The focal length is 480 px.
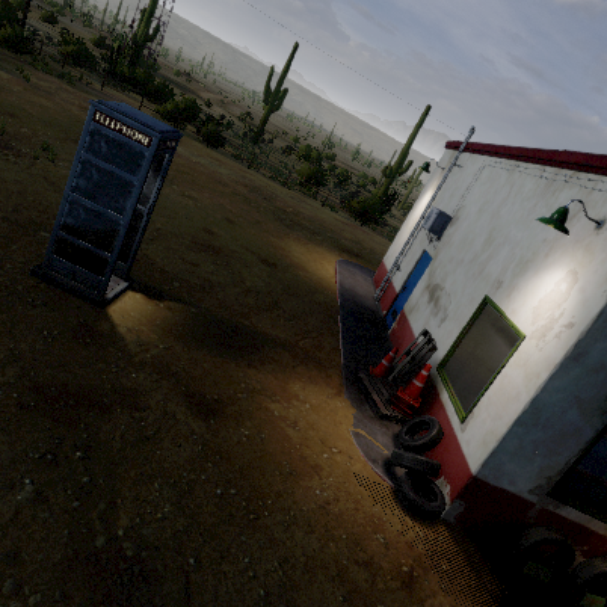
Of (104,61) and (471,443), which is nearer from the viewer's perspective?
(471,443)

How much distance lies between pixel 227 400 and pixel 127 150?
3654 mm

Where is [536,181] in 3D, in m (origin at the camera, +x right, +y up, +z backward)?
(3.99, 2.09, -8.41)

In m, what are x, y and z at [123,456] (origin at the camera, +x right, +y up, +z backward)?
(-1.86, -1.58, -4.93)

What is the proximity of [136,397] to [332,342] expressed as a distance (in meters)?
5.23

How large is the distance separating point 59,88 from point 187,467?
2311 centimetres

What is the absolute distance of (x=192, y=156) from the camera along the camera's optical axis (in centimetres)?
2224

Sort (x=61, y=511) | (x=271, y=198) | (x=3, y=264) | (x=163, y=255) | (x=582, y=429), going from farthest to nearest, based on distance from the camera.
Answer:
(x=271, y=198)
(x=163, y=255)
(x=3, y=264)
(x=582, y=429)
(x=61, y=511)

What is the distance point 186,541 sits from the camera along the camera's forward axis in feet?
14.4

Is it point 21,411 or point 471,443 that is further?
point 471,443

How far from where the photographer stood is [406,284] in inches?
513

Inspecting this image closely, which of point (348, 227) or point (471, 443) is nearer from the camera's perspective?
point (471, 443)

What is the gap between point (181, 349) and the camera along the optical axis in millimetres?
7234

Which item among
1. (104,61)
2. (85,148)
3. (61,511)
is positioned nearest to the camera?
(61,511)

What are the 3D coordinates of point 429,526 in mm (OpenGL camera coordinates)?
(1618, -2875, -6307)

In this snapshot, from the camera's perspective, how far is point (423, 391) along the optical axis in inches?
349

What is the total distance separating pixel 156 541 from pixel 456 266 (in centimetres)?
788

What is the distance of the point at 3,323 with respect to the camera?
19.1ft

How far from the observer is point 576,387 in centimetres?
585

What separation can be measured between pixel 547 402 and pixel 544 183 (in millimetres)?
3995

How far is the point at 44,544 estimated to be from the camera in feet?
12.3

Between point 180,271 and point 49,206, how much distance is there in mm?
2902

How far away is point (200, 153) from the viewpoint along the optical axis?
24.9 m
